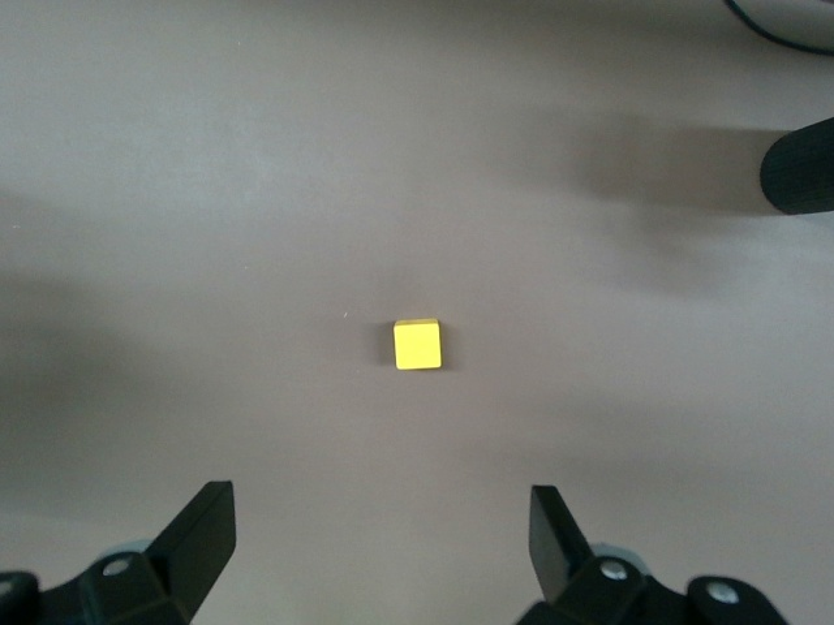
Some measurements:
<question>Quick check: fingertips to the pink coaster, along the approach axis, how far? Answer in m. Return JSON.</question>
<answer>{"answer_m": null}</answer>
<question>Where in the image can you see the yellow block? Return JSON.</question>
<answer>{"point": [417, 345]}</answer>
